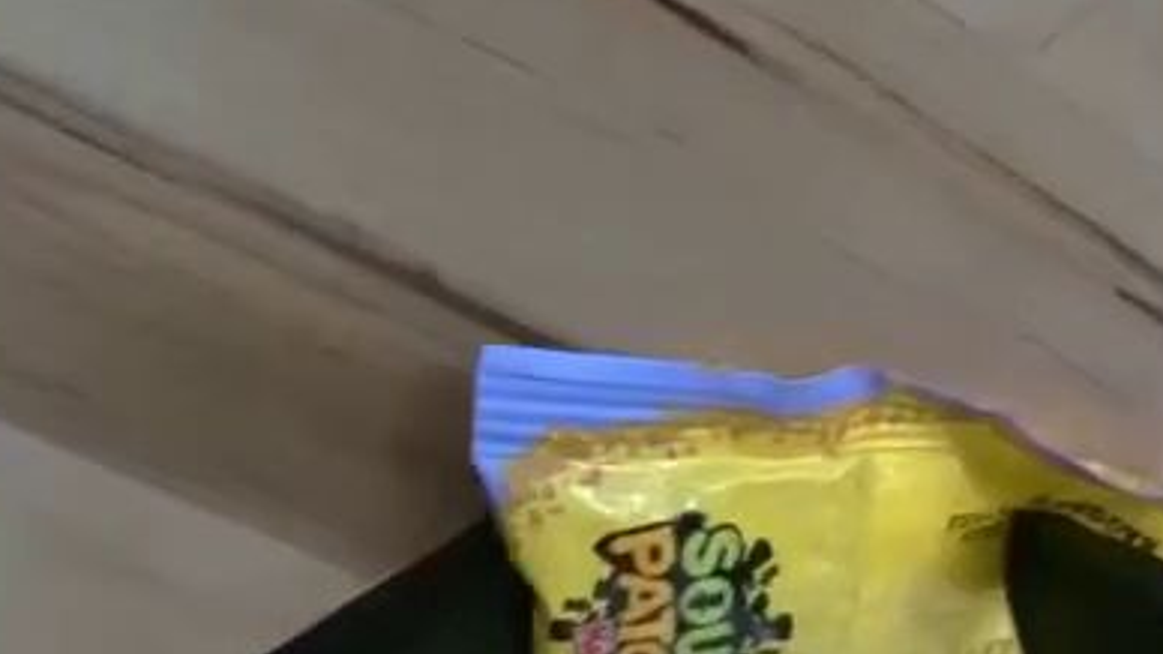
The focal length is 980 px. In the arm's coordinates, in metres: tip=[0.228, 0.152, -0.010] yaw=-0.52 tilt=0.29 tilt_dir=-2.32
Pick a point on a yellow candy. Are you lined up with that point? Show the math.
Yellow candy: pixel (765, 589)
Going straight down, the gripper lands at: (790, 547)
Offset right in the image ≈ -0.003 m
Offset up in the image ≈ 0.007 m (measured in the arm's xy plane; from this camera angle, the point appears below the landing spot)
Image right, in the arm's axes = (cos(yaw), sin(yaw)) = (cos(-0.52), sin(-0.52)) = (0.868, -0.497)
Image up, in the arm's axes = (-sin(yaw), cos(yaw)) = (0.497, 0.868)
Move = offset right × image right + offset up × image up = -0.003 × (0.868, -0.497) + 0.007 × (0.497, 0.868) = (0.001, 0.008) m
Target = tip + move = (0.228, 0.152) + (0.001, 0.008) = (0.229, 0.160) m
Distance to move = √(0.001² + 0.008²) = 0.008 m
Lined up (within 0.02 m)? 0.008 < 0.02, so yes
